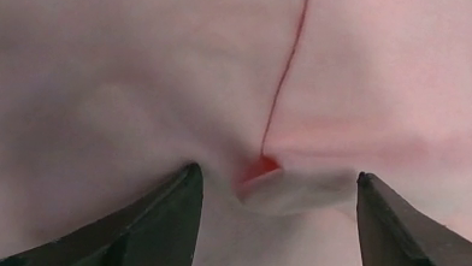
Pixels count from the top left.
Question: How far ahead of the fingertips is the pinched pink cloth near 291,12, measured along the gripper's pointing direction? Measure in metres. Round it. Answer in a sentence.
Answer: Along the tool axis, the pinched pink cloth near 291,12 sits beyond the tool tip by 0.04 metres.

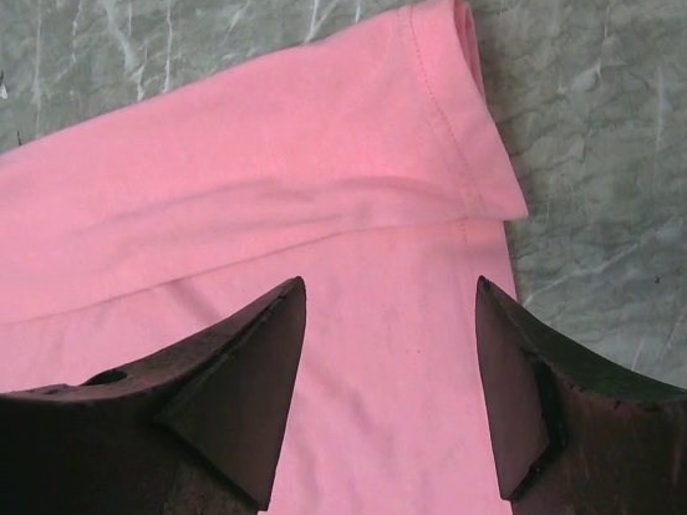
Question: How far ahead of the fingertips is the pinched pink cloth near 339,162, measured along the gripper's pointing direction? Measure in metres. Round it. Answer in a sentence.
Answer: Along the tool axis, the pinched pink cloth near 339,162 sits beyond the tool tip by 0.08 metres.

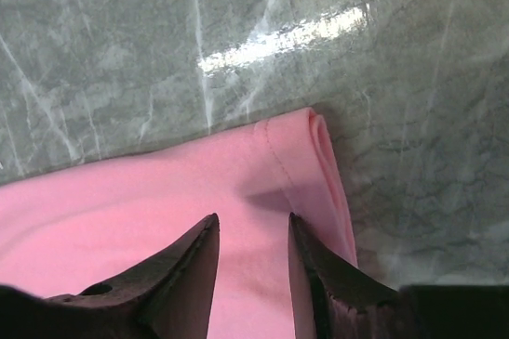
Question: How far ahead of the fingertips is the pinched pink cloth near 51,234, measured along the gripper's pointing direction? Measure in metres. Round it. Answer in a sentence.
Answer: Along the tool axis, the pinched pink cloth near 51,234 sits beyond the tool tip by 0.05 metres.

